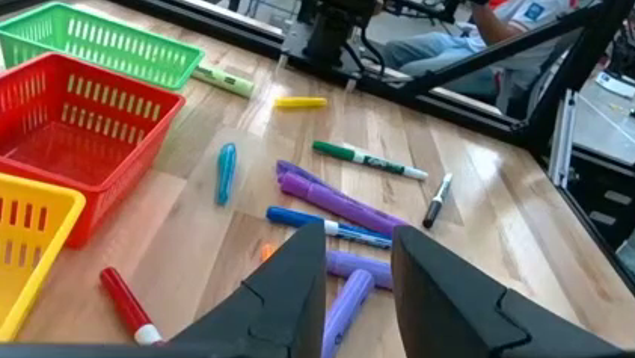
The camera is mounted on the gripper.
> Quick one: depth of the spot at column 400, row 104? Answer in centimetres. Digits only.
75.8
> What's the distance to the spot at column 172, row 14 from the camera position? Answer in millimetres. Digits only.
717
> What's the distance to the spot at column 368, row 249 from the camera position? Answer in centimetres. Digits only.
40.8
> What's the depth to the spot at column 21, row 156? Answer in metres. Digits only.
0.351
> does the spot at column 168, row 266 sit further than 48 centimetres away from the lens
no
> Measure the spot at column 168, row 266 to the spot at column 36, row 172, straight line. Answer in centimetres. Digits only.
9.8
